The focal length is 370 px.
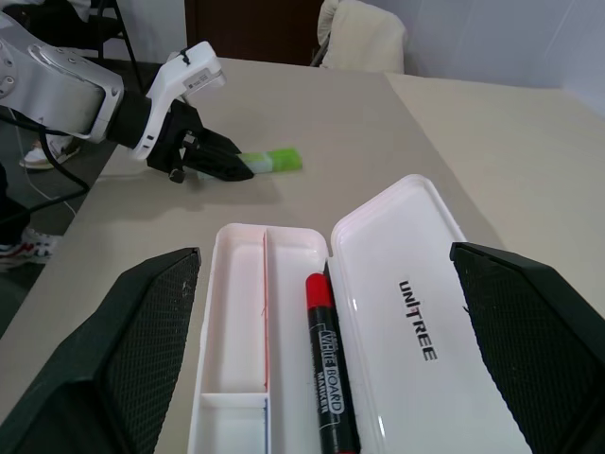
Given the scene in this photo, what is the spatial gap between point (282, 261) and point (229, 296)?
4.9 centimetres

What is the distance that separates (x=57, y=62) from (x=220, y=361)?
252 mm

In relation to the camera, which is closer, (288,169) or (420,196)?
(420,196)

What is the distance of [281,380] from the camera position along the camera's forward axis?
0.727ft

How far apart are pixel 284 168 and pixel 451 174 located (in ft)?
0.708

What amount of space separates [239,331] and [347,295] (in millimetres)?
76

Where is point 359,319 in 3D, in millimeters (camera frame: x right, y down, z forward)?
(40, 61, 240)

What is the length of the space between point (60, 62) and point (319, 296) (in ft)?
0.864

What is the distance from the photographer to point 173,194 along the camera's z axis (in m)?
0.380

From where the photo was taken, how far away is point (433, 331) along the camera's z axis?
19.6 cm

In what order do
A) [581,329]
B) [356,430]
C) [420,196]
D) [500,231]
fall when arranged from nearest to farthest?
[581,329], [356,430], [420,196], [500,231]

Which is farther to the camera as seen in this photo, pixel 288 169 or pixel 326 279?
pixel 288 169

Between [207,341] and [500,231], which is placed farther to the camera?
[500,231]

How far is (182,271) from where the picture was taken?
9.0cm

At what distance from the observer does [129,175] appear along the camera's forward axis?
0.394 meters

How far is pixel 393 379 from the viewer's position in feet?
0.660

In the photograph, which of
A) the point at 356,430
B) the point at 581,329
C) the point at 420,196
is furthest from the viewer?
the point at 420,196

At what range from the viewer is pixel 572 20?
0.758 metres

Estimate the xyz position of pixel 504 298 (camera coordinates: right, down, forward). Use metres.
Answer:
(0.044, 0.016, 0.079)

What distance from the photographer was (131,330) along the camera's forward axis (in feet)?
0.206

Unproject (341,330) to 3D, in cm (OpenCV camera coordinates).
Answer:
(2.8, 6.7, 23.6)

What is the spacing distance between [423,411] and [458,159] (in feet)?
1.315

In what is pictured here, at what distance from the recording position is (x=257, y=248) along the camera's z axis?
0.299 meters
